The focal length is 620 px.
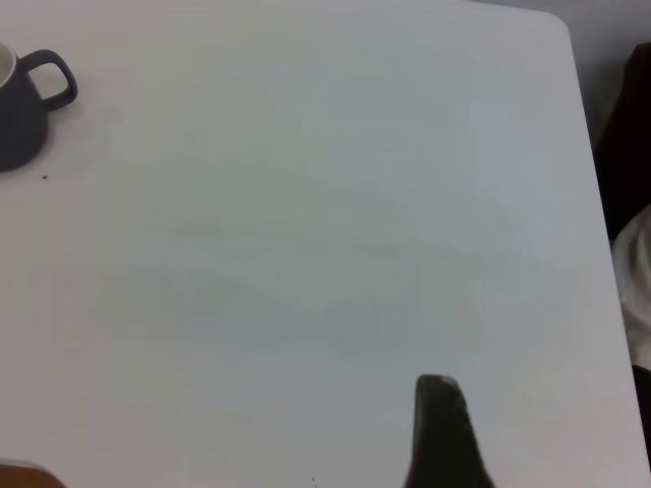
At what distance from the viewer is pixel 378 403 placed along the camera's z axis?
0.485 m

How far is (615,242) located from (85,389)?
763 millimetres

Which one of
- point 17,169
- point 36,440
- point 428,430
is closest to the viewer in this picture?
point 428,430

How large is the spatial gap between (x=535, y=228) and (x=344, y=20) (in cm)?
32.3

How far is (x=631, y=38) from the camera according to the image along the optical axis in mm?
947

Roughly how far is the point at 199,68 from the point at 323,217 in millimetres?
223

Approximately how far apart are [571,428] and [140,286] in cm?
36.4

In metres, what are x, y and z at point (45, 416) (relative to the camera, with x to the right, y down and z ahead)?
(-0.202, 0.123, 0.461)

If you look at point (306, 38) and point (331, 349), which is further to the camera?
point (306, 38)

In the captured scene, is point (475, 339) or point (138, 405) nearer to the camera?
point (138, 405)

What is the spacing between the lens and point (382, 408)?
0.483m

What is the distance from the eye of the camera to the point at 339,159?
1.989ft

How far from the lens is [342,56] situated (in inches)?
26.75

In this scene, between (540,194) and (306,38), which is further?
(306,38)

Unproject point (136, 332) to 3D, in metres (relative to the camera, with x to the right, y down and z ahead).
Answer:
(-0.147, 0.067, 0.499)

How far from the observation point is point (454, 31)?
28.12 inches

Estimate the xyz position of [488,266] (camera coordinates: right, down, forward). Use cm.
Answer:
(15.1, 1.6, 55.6)

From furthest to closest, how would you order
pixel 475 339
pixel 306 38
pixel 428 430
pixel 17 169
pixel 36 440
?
pixel 306 38
pixel 17 169
pixel 475 339
pixel 36 440
pixel 428 430

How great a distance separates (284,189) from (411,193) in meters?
0.121

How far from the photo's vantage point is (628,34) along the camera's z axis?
0.940 meters

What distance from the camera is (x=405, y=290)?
1.763 ft

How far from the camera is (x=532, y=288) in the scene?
1.799 ft

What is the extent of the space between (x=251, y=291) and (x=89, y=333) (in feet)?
0.436
